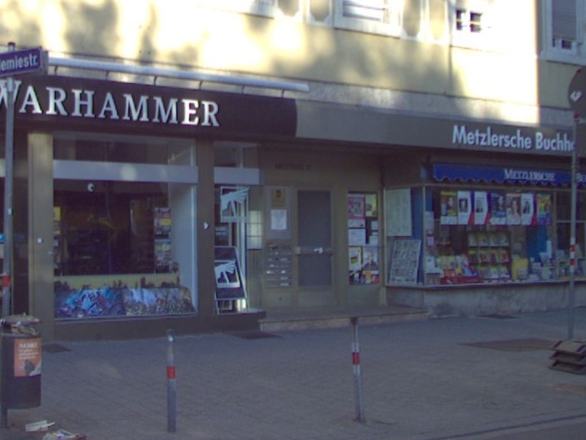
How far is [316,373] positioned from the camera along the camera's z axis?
10.1 m

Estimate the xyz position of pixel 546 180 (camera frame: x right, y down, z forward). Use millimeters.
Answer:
(4794, -749, 17937)

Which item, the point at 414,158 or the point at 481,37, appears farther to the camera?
the point at 481,37

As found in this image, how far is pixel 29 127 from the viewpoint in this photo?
11.1 metres

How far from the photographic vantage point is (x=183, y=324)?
41.4 ft

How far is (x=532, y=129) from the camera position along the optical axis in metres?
17.3

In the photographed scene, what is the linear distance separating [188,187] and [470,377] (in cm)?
485

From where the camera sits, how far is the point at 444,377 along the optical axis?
10.4 metres

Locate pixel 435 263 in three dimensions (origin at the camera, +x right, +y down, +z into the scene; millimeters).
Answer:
(2515, 773, 16529)

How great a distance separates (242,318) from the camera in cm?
1342

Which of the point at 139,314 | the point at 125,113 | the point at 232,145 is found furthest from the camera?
the point at 232,145

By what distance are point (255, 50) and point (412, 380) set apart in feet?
19.8

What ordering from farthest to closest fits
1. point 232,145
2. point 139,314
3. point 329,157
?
point 329,157 > point 232,145 > point 139,314

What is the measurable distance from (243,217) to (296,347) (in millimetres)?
2938

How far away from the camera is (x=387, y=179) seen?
1645 centimetres

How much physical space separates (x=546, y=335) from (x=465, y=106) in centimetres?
451

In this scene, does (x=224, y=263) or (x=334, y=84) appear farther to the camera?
(x=334, y=84)

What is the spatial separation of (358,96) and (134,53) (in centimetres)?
440

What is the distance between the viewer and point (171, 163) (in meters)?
13.4

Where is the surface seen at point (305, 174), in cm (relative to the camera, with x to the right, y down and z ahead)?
(18, -79, 1553)

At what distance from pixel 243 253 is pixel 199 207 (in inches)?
70.8

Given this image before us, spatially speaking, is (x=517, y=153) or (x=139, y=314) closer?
(x=139, y=314)

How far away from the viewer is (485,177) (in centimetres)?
1678
